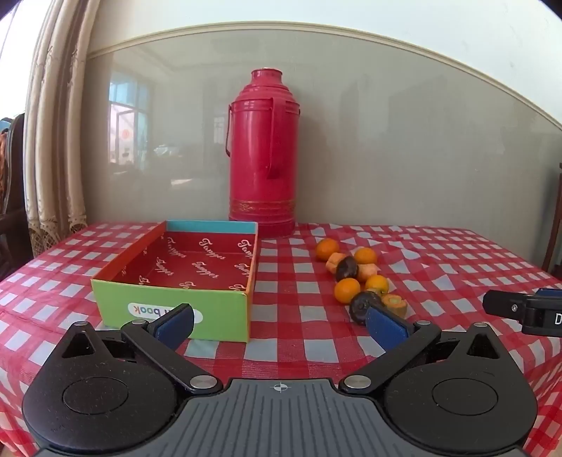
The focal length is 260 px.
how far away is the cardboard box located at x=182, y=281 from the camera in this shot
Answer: Roughly 343 mm
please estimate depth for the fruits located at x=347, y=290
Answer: Roughly 302 mm
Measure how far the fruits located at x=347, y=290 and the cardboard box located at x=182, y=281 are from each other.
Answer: Roughly 218 mm
